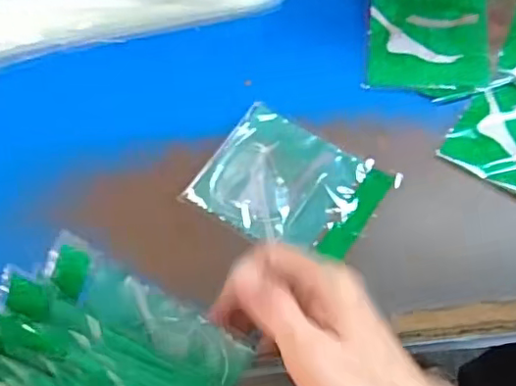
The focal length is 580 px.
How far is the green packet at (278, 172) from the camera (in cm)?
45.5
